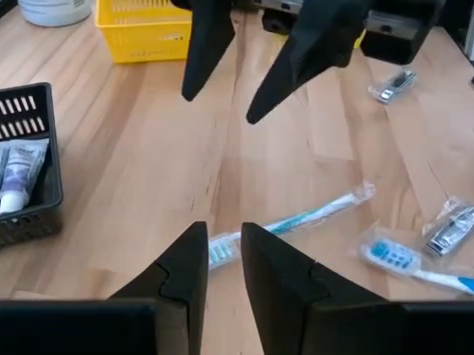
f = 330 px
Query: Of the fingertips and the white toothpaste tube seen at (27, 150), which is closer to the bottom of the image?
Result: the fingertips
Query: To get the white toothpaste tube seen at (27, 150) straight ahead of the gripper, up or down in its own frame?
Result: down
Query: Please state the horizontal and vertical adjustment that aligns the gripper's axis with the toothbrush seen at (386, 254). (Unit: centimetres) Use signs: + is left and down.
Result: [-13.5, 8.0]
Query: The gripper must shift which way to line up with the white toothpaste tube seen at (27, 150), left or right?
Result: left
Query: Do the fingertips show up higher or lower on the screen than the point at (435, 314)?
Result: higher
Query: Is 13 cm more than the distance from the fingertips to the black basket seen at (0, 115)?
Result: no
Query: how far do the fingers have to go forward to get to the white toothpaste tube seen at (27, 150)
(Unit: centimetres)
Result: 20.3
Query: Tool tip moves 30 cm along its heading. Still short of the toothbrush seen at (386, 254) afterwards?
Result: no
